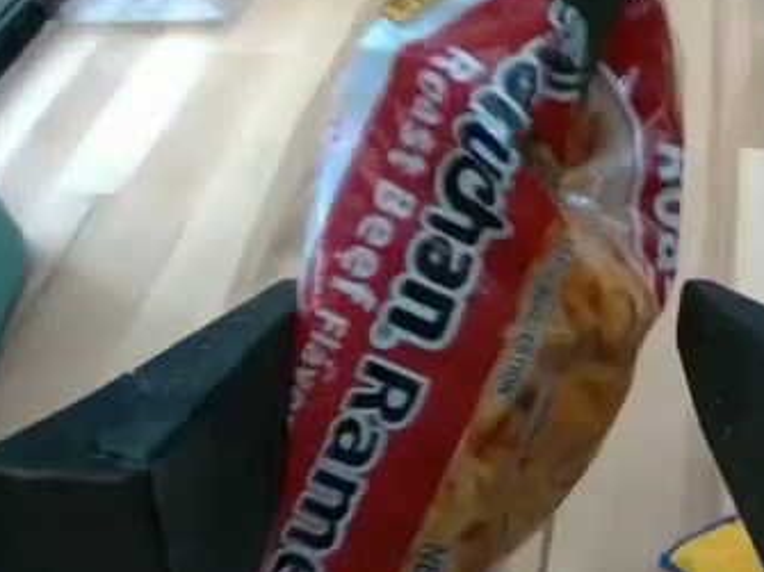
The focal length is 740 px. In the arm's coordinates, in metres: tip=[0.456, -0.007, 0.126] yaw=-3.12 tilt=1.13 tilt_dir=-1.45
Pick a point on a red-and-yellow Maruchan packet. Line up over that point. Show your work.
Red-and-yellow Maruchan packet: pixel (493, 265)
Spot straight below the gripper: (499, 311)
Offset right in the picture ≈ 0.002 m
Offset up in the picture ≈ -0.006 m (as if seen from straight overhead; perspective puts the point's pixel above the landing spot)
Picture right, in the arm's axes = (cos(yaw), sin(yaw)) = (cos(-3.12), sin(-3.12)) = (-1.000, -0.022)
Picture up, in the arm's axes = (-sin(yaw), cos(yaw)) = (0.022, -1.000)
Move = offset right · picture right + offset up · picture up = 0.002 · (-1.000, -0.022) + (-0.006) · (0.022, -1.000) = (-0.002, 0.006) m
New position = tip + move = (0.456, -0.007) + (-0.002, 0.006) = (0.454, -0.001) m
Length of the move = √((-0.002)² + 0.006²) = 0.006 m
Already lined up (within 0.02 m)? 0.006 < 0.02, so yes
